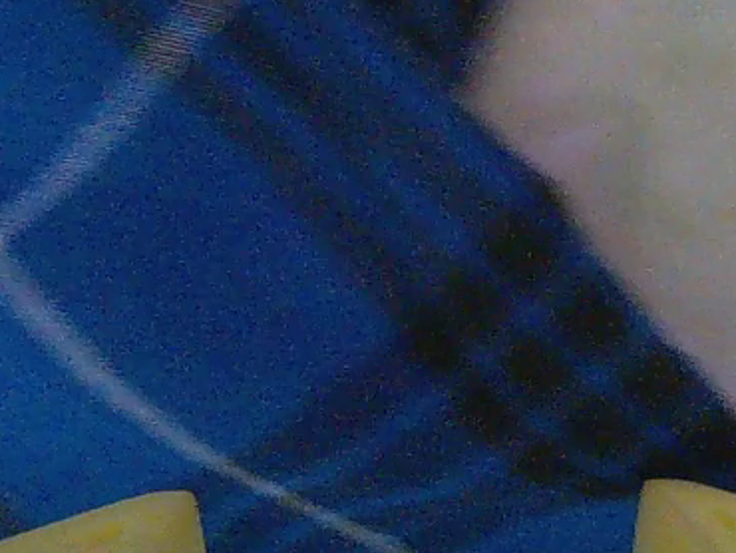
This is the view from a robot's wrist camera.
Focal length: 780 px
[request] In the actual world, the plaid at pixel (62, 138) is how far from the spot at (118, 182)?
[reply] About 10 mm apart.
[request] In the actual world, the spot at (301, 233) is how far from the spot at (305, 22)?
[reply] About 26 mm apart.
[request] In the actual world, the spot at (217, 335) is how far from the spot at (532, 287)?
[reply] About 42 mm apart.
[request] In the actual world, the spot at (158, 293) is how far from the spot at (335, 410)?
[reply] About 28 mm apart.
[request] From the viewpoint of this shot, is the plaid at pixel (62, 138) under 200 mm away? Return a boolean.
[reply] True
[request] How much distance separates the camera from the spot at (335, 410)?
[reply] That's 104 mm.
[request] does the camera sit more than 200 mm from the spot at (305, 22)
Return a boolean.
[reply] False
